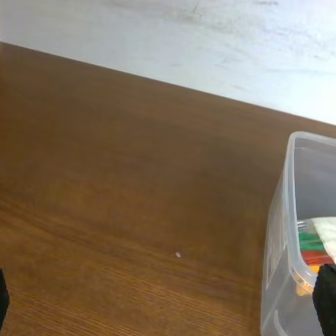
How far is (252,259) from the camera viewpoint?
12.39 inches

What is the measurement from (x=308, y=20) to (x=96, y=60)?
0.396m

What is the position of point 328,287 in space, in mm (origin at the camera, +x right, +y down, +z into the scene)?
(44, 33, 90)

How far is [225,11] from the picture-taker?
54.9cm

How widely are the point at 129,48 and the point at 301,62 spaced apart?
31.6cm

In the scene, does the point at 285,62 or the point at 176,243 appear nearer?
the point at 176,243

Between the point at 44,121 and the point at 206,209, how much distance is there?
26.8 cm

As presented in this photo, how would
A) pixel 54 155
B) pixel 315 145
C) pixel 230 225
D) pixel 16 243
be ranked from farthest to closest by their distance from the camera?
pixel 54 155
pixel 230 225
pixel 315 145
pixel 16 243

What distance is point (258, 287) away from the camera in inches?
11.43

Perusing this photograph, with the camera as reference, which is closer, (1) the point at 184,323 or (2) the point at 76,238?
(1) the point at 184,323

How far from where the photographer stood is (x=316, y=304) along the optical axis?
97 mm

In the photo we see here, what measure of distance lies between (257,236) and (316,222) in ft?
0.196

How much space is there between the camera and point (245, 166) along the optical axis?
440 mm

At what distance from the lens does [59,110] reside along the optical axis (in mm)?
495

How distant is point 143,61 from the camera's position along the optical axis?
0.634m

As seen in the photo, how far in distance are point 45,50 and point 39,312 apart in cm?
59.0

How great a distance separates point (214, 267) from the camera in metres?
0.301

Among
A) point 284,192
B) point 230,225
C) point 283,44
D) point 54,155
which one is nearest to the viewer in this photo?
point 284,192

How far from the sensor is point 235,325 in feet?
0.849

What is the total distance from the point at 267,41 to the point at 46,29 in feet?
1.425

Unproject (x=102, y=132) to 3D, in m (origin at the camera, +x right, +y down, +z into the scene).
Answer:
(-0.092, -0.050, 0.461)

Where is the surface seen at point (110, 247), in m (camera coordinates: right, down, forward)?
(-0.054, 0.074, 0.304)

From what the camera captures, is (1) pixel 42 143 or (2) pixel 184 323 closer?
(2) pixel 184 323
